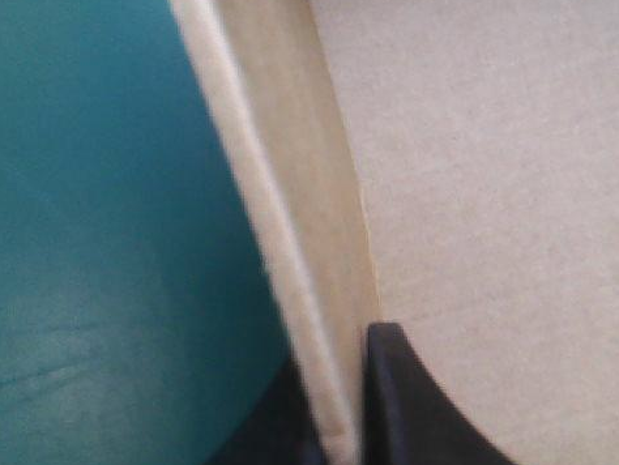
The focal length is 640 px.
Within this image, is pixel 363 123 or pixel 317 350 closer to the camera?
pixel 317 350

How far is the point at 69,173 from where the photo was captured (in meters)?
0.174

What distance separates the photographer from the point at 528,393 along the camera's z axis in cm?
16.9

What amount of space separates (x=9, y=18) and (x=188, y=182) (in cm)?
6.1

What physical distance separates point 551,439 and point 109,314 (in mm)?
121

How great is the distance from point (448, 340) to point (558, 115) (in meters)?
0.065

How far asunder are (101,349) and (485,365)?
102mm

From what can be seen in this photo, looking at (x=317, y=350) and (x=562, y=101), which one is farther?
(x=562, y=101)

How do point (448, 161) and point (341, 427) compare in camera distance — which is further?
point (448, 161)

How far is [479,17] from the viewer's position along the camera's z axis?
0.160m

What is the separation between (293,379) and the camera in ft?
0.314

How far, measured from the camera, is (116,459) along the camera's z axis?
18.3 centimetres

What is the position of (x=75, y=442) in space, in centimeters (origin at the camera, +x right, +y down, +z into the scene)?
(-6.3, 5.6, 18.3)

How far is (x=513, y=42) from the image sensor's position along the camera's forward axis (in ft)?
0.529

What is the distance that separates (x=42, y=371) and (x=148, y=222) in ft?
0.162

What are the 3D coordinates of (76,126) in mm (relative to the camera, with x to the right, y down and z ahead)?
(-61, -28, 172)

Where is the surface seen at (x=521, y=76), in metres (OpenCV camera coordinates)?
(0.055, -0.040, 0.162)

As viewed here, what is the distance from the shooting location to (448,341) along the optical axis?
0.554 ft

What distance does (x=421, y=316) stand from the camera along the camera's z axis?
16.8 cm

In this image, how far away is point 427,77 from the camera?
16.1 centimetres
